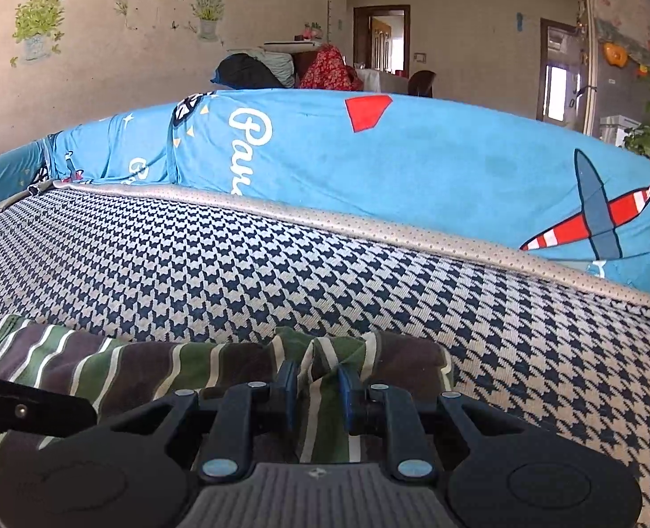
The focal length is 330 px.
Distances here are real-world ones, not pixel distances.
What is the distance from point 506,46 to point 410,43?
1251 millimetres

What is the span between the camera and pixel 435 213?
0.370 meters

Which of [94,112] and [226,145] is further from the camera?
[94,112]

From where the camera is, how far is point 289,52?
5.723 ft

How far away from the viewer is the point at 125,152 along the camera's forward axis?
59.8cm

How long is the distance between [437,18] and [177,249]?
14.737 feet

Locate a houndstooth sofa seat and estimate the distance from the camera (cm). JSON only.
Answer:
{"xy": [359, 286], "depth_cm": 28.9}

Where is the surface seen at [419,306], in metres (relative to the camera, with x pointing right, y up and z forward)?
(0.077, -0.034, 0.261)

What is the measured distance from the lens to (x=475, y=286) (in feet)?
0.940

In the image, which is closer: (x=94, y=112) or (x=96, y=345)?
(x=96, y=345)

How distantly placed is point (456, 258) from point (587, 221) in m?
0.172

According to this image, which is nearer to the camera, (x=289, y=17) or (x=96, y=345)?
(x=96, y=345)

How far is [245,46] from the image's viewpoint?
7.047ft

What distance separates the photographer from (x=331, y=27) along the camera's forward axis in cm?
288.2

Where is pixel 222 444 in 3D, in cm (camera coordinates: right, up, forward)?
(-2.2, -3.8, 6.0)

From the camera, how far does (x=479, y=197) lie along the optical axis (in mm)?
345

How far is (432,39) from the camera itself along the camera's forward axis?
11.026 feet

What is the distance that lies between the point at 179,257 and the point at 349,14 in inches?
165.64

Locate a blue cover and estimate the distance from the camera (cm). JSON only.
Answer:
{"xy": [448, 161], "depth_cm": 35.5}
